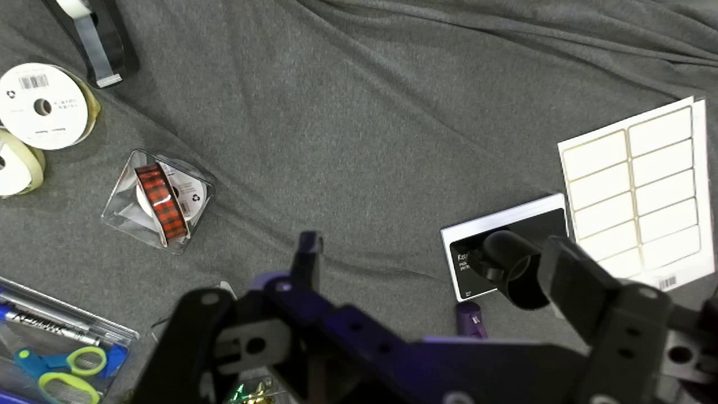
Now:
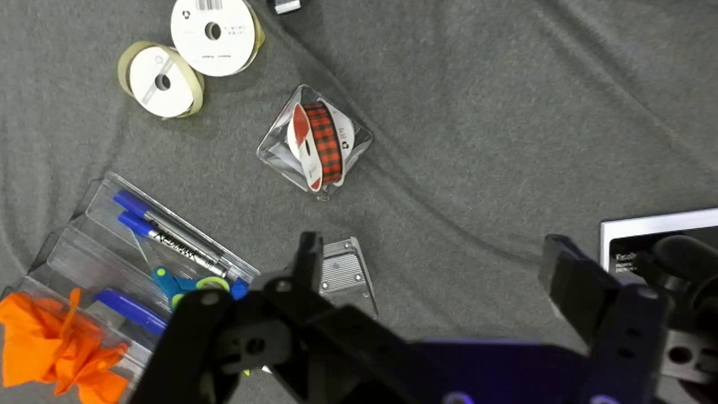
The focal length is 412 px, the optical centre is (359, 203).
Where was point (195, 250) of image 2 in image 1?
[61, 324]
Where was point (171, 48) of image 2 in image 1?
[1, 127]
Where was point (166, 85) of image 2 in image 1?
[2, 164]
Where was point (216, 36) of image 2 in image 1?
[48, 111]
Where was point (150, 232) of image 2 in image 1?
[7, 314]
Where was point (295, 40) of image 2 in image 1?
[130, 107]
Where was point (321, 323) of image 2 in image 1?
on the gripper
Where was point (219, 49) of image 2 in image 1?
[52, 123]
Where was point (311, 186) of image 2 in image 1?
[162, 242]
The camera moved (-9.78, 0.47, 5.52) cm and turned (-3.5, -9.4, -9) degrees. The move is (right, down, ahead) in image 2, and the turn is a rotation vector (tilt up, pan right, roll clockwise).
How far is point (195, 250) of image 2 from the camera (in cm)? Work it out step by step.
Match in image 1: (61, 324)
Lens distortion: small
Without the rotation = (61, 324) rotated by (3.5, 9.4, 9) degrees = (145, 249)
Disparity in x = 145 - 195 = -50 px
Pixels from centre = 145 - 359 = -214 px
Depth = (focal length * move right - pixels from centre * move ahead) / disparity = (412 * (-9.78) - (-214) * 5.52) / (-50) = (-4029.36 - (-1181.28)) / (-50) = -2848.08 / (-50) = 57.0 cm
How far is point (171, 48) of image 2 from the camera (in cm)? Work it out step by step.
Match in image 1: (1, 127)
Lens distortion: small
Without the rotation = (1, 127) rotated by (3.5, 9.4, 9) degrees = (117, 66)
Disparity in x = 117 - 171 = -54 px
Pixels from centre = 117 - 359 = -242 px
Depth = (focal length * move right - pixels from centre * move ahead) / disparity = (412 * (-9.78) - (-242) * 5.52) / (-54) = (-4029.36 - (-1335.84)) / (-54) = -2693.52 / (-54) = 49.9 cm
